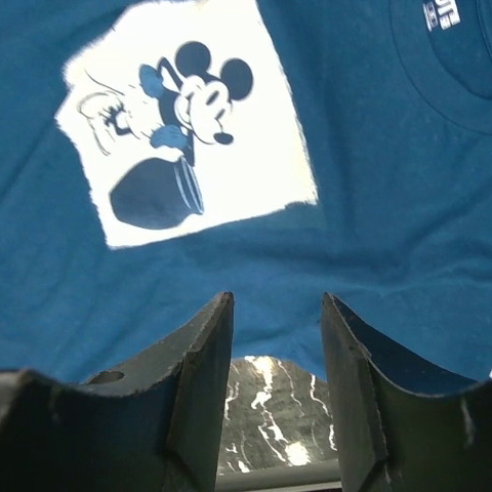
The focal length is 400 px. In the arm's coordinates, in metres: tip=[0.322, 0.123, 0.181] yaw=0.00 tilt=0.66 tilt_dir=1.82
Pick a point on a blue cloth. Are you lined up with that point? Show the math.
Blue cloth: at (434, 151)
Where the gripper would land if it went straight down: (318, 224)
Offset right in the picture ≈ 0.082 m
Offset up in the picture ≈ 0.055 m
Picture right, in the arm's axes = (cos(yaw), sin(yaw)) = (cos(0.00), sin(0.00)) = (1.000, 0.000)
Picture up, in the arm's axes = (-sin(yaw), cos(yaw)) = (0.000, 1.000)
Move = offset right × picture right + offset up × picture up = 0.082 × (1.000, 0.000) + 0.055 × (0.000, 1.000) = (0.082, 0.055) m
Goal = tip + move = (0.322, 0.123) + (0.082, 0.055) = (0.404, 0.178) m
Distance to move = √(0.082² + 0.055²) = 0.099 m
Lined up (within 0.02 m)? 0.099 ≥ 0.02, so no
